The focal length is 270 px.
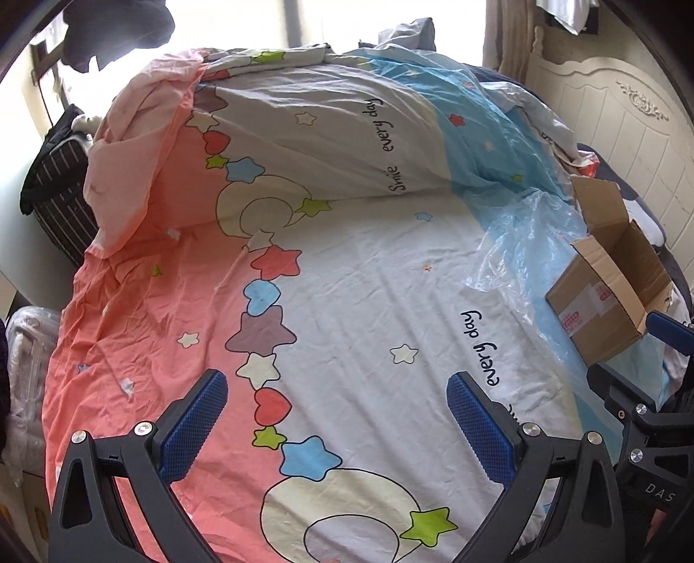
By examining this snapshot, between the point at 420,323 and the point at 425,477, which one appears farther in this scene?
the point at 420,323

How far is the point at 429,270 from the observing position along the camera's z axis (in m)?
0.396

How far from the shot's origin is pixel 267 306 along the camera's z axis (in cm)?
37.3

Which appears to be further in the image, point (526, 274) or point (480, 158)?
point (480, 158)

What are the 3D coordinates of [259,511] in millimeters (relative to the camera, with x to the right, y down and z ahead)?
(-86, 237, 215)

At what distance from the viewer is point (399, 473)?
241mm

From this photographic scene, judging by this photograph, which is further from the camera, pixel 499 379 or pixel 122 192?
pixel 122 192

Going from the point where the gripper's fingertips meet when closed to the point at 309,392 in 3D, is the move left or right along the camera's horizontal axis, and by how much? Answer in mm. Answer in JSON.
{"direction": "left", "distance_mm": 32}

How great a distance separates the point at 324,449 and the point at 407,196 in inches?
18.71

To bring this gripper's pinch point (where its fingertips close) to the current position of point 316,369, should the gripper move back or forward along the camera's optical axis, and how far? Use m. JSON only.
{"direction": "forward", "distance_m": 0.188}

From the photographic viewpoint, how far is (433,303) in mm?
362

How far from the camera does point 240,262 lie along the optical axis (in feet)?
1.374

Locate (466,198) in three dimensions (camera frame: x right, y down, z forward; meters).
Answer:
(0.279, -0.212, 0.500)

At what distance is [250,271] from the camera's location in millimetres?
412

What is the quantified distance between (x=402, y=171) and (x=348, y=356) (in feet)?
1.162

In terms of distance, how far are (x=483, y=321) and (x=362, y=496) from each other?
0.281 m

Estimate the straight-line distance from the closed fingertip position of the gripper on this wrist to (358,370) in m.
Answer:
0.194

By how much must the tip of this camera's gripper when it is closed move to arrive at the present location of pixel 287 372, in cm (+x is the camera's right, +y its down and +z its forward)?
(-6.0, 5.8, 18.6)

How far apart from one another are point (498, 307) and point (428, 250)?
148 mm

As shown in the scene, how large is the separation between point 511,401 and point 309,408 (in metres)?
0.256

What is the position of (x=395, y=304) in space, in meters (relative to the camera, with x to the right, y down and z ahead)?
(0.081, 0.010, 0.364)

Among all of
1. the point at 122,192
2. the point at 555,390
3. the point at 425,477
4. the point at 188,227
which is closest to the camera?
the point at 425,477

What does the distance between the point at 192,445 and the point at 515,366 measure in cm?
37.3

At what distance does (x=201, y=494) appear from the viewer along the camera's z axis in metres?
0.223

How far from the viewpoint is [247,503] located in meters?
0.220

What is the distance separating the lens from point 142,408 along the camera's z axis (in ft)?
0.916

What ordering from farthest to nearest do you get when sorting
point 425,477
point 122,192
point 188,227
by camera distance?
1. point 188,227
2. point 122,192
3. point 425,477
